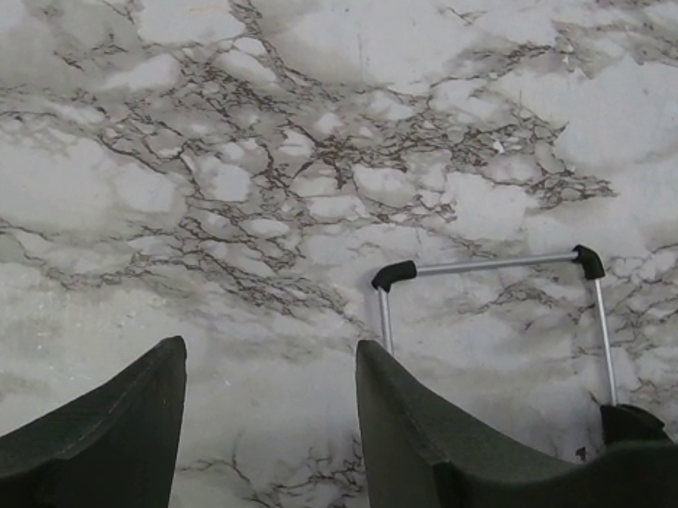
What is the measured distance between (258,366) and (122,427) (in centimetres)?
20.8

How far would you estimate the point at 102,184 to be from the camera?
285mm

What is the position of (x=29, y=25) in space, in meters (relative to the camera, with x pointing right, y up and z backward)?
(-0.160, 0.119, -0.286)

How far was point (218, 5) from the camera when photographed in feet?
1.053

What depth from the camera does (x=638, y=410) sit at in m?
0.353

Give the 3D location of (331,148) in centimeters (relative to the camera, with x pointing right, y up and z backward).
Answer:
(-0.5, 6.0, -33.0)

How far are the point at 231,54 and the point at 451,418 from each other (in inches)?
10.93

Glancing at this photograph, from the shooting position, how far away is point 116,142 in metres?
0.290

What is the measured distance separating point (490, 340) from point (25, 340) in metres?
0.255

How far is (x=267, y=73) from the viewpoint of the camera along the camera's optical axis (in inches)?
12.77

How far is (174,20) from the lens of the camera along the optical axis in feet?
1.021

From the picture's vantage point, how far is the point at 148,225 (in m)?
0.289

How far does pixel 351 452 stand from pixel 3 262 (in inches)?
8.00

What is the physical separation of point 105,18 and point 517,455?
0.309 metres

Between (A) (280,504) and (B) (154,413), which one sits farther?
(A) (280,504)

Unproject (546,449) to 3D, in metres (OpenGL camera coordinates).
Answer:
(0.124, -0.117, -0.344)

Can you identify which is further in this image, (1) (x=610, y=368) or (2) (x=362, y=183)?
(1) (x=610, y=368)

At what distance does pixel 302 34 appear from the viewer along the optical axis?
0.335 metres

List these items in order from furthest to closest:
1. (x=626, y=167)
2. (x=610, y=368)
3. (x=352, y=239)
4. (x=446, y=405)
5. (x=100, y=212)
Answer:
(x=626, y=167) → (x=610, y=368) → (x=352, y=239) → (x=100, y=212) → (x=446, y=405)

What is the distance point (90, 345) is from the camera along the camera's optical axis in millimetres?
270

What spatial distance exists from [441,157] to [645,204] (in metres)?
0.154

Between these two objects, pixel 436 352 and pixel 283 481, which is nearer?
pixel 283 481

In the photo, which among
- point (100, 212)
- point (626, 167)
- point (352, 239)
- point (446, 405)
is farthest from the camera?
point (626, 167)
